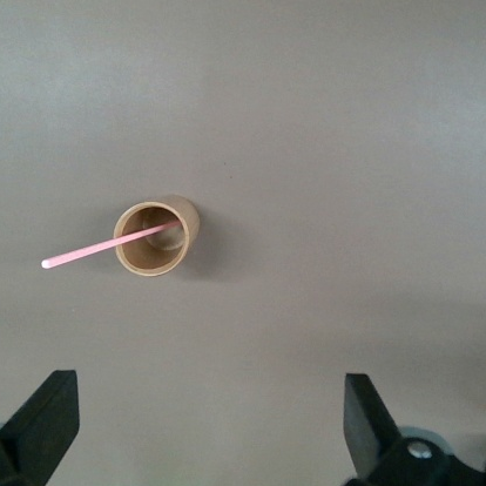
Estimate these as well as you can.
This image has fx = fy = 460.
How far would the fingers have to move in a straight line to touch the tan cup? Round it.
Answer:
Around 17 inches, I'd say.
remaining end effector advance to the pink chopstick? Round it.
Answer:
That'd be 10 inches.
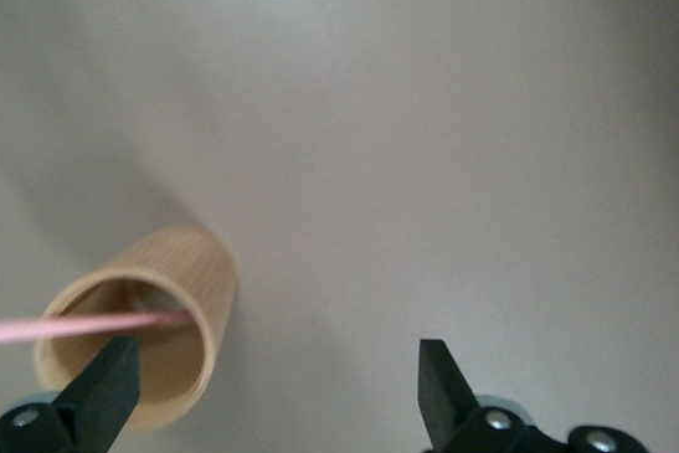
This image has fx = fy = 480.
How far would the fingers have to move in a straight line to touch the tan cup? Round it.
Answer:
Around 4 inches, I'd say.
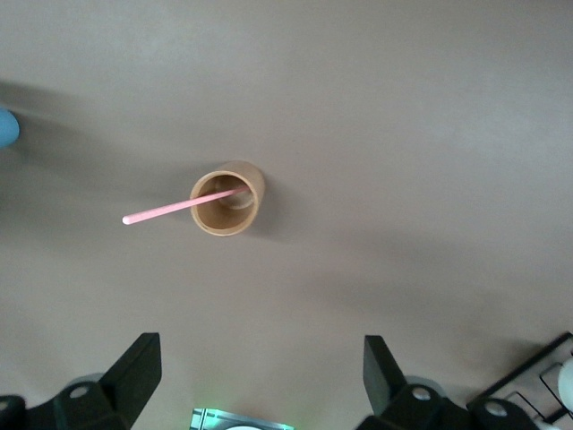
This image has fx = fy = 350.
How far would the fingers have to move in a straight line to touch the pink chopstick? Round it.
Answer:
Around 9 inches, I'd say.
